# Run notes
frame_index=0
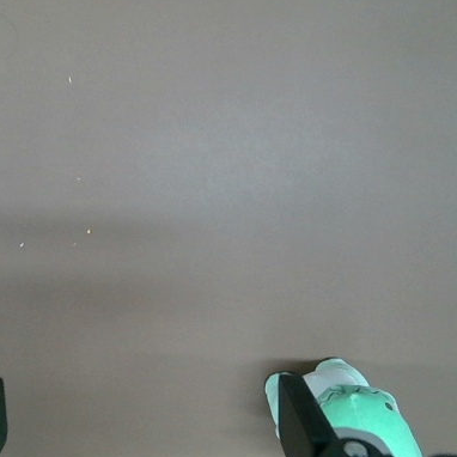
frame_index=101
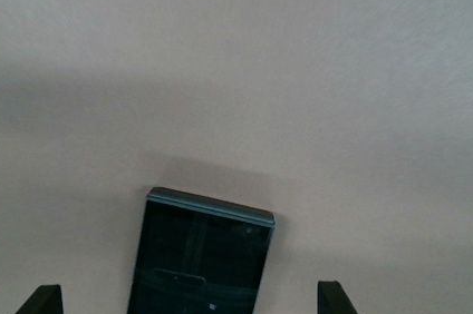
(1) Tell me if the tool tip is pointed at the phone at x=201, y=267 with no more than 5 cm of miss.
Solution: yes
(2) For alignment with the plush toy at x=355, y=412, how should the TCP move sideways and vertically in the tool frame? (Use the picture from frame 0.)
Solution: 17.2 cm to the right and 13.8 cm down
